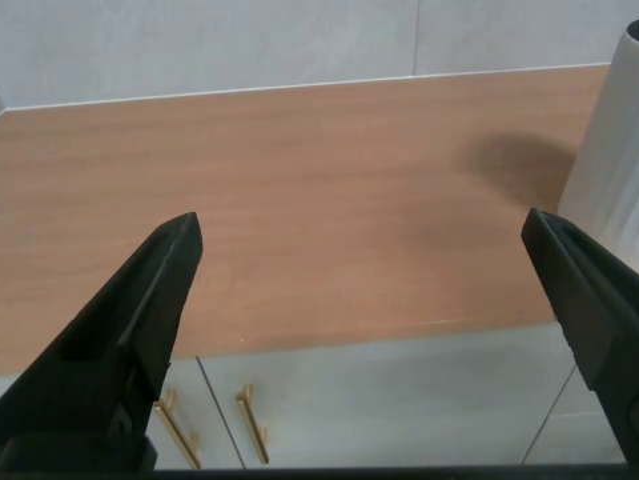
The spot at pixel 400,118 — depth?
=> 0.699m
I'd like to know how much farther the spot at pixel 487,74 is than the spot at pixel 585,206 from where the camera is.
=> 0.405m
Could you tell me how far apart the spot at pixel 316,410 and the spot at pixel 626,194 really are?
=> 0.374m
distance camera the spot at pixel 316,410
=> 0.467m
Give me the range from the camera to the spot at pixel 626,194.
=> 0.378m
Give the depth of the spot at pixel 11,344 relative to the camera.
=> 0.390m
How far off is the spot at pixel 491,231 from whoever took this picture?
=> 0.469m
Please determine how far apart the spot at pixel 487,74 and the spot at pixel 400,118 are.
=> 0.269m
